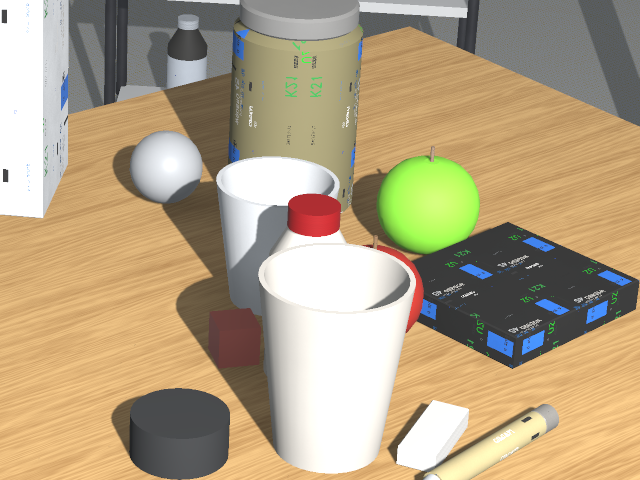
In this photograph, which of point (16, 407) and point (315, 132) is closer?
point (16, 407)

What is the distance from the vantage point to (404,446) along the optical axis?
46.74 inches

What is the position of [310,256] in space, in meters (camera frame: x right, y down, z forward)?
(-0.005, 0.009, 1.197)

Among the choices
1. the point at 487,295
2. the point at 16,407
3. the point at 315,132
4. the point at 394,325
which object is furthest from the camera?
the point at 315,132

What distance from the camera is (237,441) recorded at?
3.959 ft

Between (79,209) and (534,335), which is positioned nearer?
(534,335)

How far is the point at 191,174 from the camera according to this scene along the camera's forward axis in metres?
1.458

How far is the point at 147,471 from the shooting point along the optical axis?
117.1 cm

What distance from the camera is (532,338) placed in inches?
51.20

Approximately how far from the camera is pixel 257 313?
4.401ft

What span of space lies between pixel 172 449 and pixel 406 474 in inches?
5.06

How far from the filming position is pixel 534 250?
1395mm

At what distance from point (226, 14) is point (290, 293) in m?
2.439

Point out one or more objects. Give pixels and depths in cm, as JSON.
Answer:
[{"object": "jar", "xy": [297, 84], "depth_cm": 140.7}, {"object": "cup", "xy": [332, 350], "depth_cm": 113.8}]

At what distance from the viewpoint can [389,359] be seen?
115.8cm

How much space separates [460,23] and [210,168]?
67.24 inches

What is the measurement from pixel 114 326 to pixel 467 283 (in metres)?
0.218

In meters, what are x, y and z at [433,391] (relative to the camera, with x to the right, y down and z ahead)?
(0.066, 0.088, 1.269)
